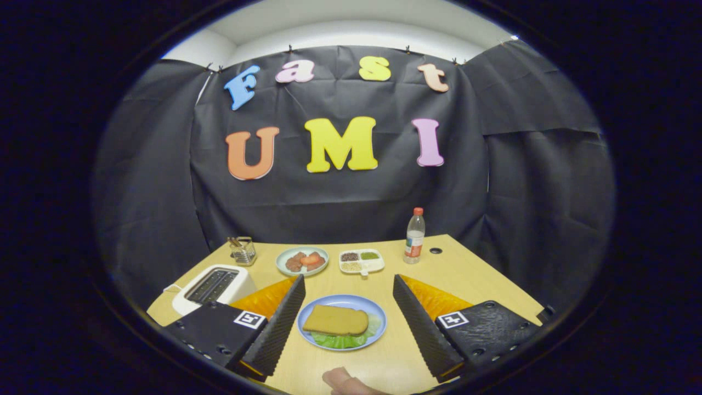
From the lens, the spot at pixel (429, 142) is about 32.6in away.
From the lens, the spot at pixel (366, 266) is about 22.6in away.
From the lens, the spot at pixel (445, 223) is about 36.8in away.
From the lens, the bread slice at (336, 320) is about 11.6in away.
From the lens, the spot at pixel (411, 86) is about 29.8in away.
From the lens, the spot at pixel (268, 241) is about 33.8in away.
